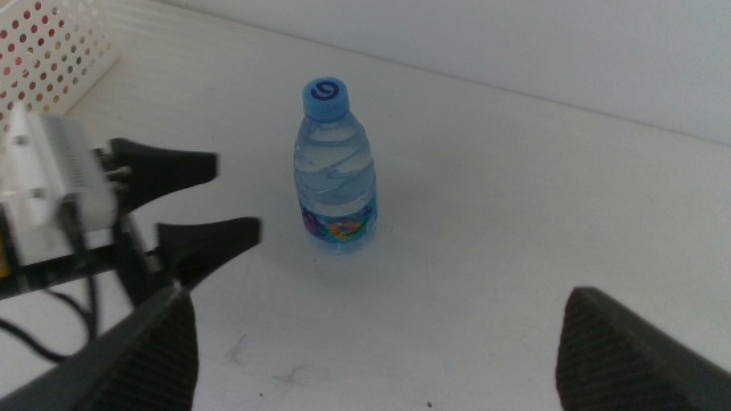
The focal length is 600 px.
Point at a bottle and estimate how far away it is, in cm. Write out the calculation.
Position in the image: (334, 159)
Opposite edges: (293, 170), (372, 160)
Size in the image = √((372 - 293)² + (170 - 160)²) = 80 px
True size ≈ 6.1 cm
Depth = focal length × true size / size in the image = 600 × 6.1 / 80 = 45.8 cm
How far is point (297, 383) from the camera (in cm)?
45.3
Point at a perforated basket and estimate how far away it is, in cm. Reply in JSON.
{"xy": [16, 35], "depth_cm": 55.9}
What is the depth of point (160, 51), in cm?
73.0
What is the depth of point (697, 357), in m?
0.089
